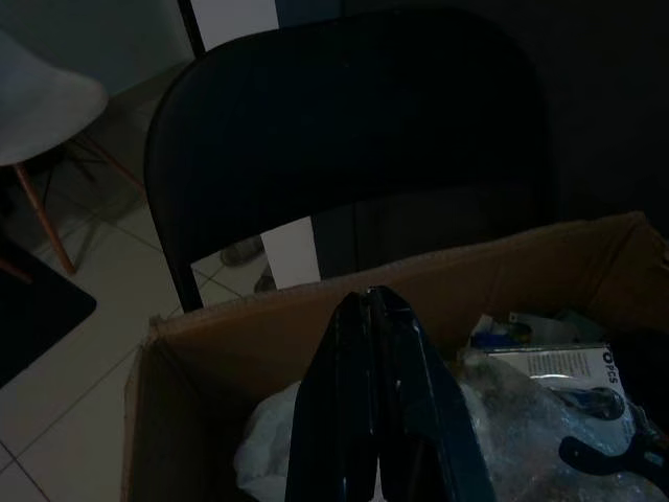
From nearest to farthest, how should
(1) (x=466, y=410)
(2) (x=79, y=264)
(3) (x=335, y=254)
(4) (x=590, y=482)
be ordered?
(1) (x=466, y=410)
(4) (x=590, y=482)
(3) (x=335, y=254)
(2) (x=79, y=264)

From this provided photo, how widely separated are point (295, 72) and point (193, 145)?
11.1 cm

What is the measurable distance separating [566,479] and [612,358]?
0.410ft

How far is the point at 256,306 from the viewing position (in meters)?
0.337

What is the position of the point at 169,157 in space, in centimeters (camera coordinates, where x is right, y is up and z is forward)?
(-14.3, 7.8, 36.4)

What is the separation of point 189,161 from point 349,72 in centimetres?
16.6

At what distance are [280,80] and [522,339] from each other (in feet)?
1.073

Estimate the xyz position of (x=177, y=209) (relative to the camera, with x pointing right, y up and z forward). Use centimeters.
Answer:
(-14.0, 3.5, 37.4)

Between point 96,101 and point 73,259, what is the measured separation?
1.408ft

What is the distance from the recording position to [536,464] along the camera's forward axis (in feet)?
0.950

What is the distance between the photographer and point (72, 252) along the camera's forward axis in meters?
1.192

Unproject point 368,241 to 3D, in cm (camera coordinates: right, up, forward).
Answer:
(6.1, 1.7, 85.6)

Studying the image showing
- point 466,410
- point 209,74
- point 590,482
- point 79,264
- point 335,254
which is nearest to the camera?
point 466,410

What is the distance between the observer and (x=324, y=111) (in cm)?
39.9

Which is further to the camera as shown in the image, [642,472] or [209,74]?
[209,74]

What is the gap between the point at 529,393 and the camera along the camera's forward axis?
327mm

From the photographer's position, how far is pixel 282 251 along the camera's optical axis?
820mm

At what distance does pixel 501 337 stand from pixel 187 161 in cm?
33.0

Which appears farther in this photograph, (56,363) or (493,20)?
(56,363)

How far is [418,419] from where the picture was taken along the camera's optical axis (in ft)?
0.219

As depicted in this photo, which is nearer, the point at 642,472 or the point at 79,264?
the point at 642,472

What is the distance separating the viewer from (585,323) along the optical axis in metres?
0.435

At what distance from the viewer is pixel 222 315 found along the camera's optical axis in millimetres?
333
